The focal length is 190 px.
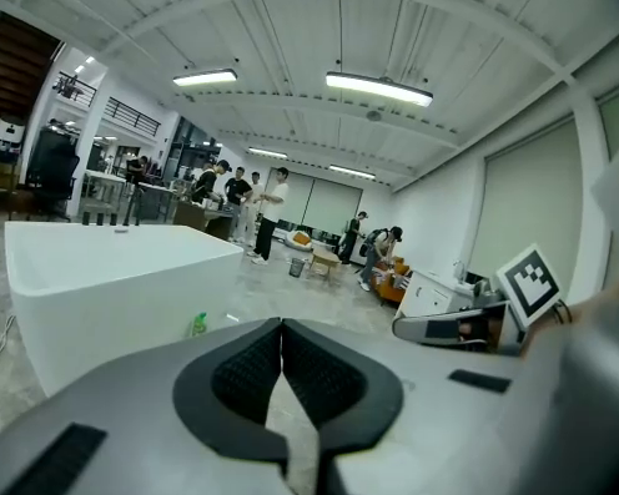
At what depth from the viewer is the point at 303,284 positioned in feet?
9.764

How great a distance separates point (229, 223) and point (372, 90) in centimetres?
267.8

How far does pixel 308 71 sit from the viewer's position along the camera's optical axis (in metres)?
1.906

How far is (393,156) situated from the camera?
398.1 cm

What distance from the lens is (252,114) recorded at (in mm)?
3377

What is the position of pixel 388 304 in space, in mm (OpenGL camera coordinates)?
(1413, -1025, -3279)

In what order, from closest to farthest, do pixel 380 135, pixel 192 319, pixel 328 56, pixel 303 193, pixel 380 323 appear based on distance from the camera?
pixel 192 319, pixel 328 56, pixel 380 323, pixel 380 135, pixel 303 193

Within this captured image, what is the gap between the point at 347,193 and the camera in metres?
5.302

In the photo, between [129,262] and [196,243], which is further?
[196,243]

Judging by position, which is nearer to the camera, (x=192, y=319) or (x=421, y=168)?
(x=192, y=319)

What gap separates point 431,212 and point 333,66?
3213 millimetres

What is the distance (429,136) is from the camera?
239.7 cm

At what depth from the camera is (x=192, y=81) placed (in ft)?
6.094

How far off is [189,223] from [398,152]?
13.983ft

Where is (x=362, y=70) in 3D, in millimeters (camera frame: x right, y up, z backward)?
(736, 2101, -1713)

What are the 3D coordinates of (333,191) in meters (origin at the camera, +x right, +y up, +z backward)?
(0.729, 1.611, -5.322)

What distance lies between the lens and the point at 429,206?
3.684 m

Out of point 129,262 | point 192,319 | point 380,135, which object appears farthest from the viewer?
point 380,135

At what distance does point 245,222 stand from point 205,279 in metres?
3.351

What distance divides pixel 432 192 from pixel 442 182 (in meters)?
0.362

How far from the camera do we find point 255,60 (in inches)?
69.35

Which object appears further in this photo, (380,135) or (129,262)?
(380,135)

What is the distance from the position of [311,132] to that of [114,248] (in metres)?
4.272
